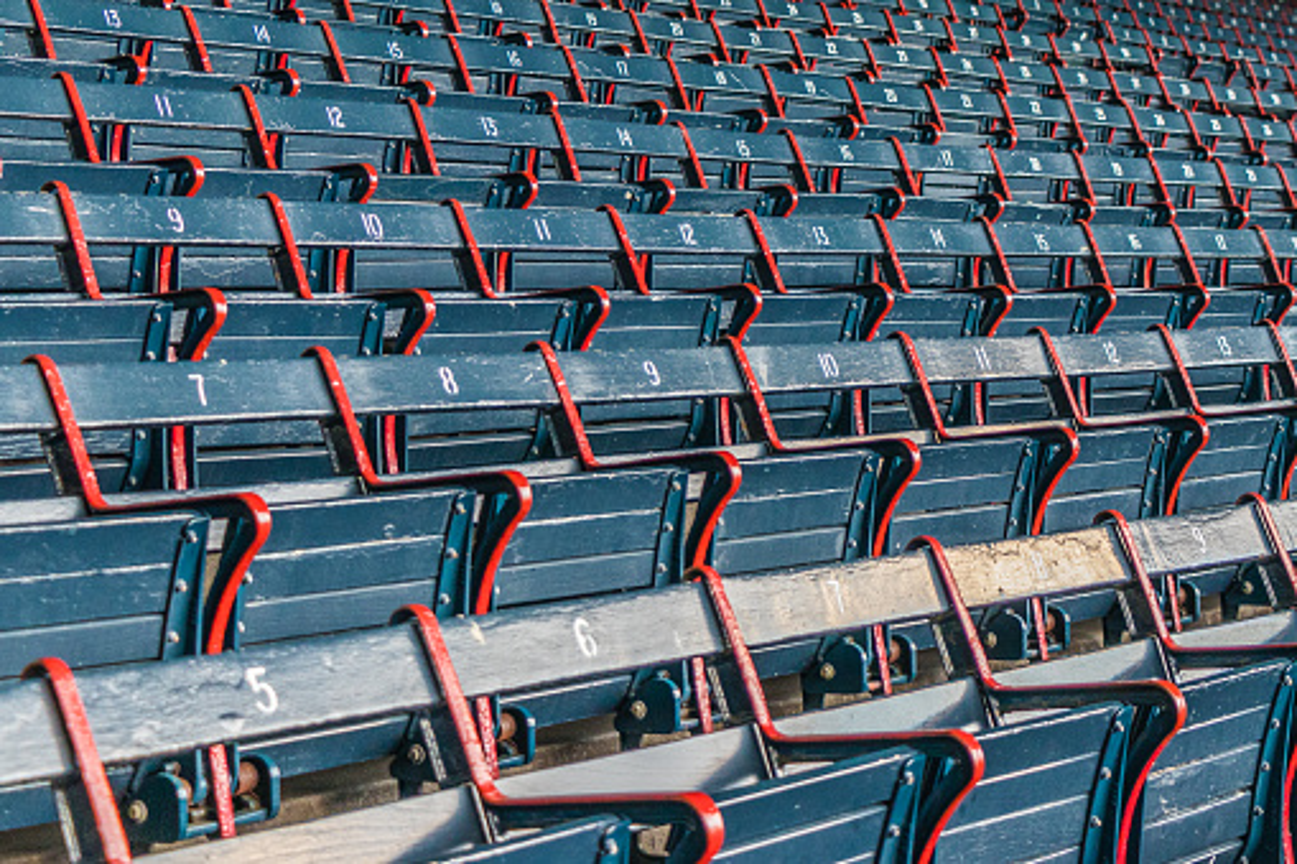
<question>So which is further, the surface at x=556, y=312 or the surface at x=314, y=620?</question>
<answer>the surface at x=556, y=312</answer>
<question>How far is the wooden plank near x=834, y=597 located from the surface at x=556, y=312?</question>
<answer>approx. 1.51 meters</answer>
<question>camera to the wooden plank near x=834, y=597 distance pls</question>
<answer>approx. 4.21 meters</answer>
<question>If you measured straight from the surface at x=314, y=620 to the surface at x=439, y=559 with a ruler, what would you get?</question>
<answer>approx. 0.27 meters</answer>
